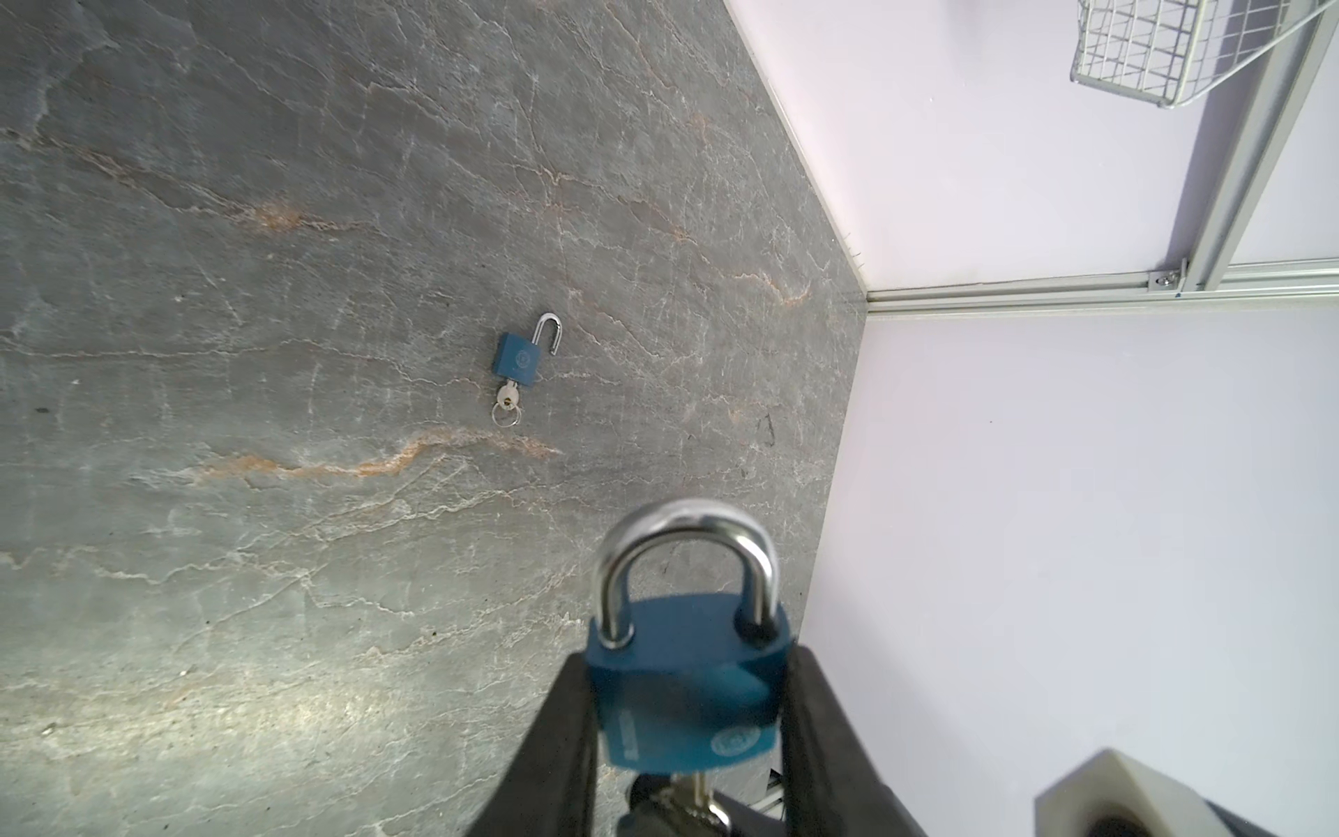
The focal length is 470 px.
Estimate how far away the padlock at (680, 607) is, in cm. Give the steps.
Physical size ≈ 4.8 cm
Opposite edges: (660, 502), (712, 768)
Size in pixels = √((712 - 660)² + (768 - 502)²) = 271 px
Depth = focal length · physical size / size in pixels = 470 · 4.8 / 271 = 8.3 cm
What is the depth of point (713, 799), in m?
0.121
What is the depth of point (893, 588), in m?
0.655
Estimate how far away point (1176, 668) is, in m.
0.506
